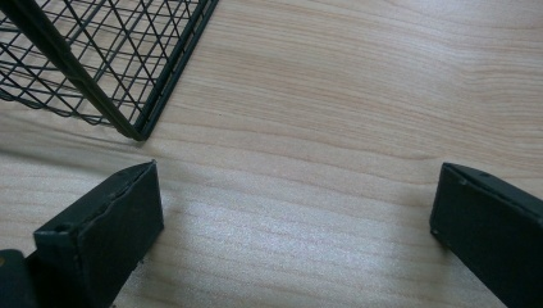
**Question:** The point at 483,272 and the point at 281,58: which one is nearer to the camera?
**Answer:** The closer one is the point at 483,272.

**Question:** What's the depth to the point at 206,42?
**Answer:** That's 13.5 cm.

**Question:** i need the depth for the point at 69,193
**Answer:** Somewhere near 10.2 cm.

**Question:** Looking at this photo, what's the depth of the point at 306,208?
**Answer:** I'd say 9.8 cm.

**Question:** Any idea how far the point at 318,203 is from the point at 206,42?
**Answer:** The distance is about 9.3 cm.

